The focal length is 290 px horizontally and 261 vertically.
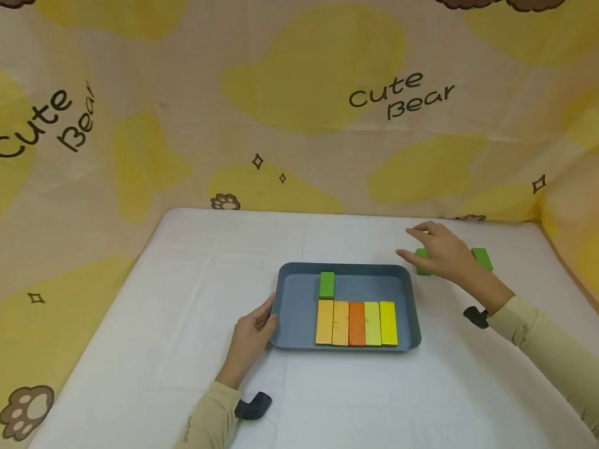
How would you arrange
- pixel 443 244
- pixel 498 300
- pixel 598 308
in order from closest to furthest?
pixel 498 300, pixel 443 244, pixel 598 308

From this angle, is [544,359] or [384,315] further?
[384,315]

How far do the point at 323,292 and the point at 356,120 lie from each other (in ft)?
1.237

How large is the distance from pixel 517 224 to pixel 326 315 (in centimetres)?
55.8

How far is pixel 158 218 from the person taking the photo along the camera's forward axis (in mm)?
781

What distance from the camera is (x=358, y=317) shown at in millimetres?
555

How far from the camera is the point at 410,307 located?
0.561 metres

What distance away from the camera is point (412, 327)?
53.4cm

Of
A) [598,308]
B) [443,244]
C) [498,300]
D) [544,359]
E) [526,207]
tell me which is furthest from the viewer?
[526,207]

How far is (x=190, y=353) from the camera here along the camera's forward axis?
0.561 m

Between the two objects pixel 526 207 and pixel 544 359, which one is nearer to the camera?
pixel 544 359

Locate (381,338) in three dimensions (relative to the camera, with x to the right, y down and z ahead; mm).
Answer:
(151, 233, 529)

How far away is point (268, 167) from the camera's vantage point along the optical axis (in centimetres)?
67.0

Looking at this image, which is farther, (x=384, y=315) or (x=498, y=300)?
(x=384, y=315)

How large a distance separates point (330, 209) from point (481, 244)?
377 mm

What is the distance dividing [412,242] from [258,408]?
46.3 cm

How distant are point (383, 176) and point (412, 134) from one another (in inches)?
4.84

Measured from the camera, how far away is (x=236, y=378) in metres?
0.472

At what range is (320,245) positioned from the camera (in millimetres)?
685

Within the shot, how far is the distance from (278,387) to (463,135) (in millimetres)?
612

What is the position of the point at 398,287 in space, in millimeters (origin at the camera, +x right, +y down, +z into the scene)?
(206, 145, 593)

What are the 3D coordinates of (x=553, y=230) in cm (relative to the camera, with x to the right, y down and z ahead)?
(60.9, 1.8, 64.6)

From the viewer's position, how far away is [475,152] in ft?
1.858
